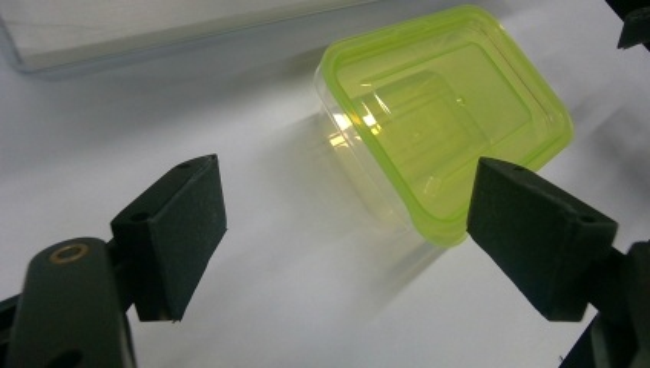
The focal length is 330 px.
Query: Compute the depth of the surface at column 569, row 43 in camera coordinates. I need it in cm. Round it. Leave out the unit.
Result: 36
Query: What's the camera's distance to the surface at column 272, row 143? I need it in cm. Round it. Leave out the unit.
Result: 19
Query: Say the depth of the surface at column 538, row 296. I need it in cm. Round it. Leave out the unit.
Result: 8
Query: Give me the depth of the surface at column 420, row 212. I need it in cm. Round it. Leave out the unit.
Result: 15
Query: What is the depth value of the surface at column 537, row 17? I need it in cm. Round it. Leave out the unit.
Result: 35
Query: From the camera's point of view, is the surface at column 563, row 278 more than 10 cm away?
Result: no
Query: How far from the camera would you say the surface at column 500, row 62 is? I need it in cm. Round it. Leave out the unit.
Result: 22
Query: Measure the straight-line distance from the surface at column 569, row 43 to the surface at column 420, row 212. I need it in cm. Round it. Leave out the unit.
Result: 35
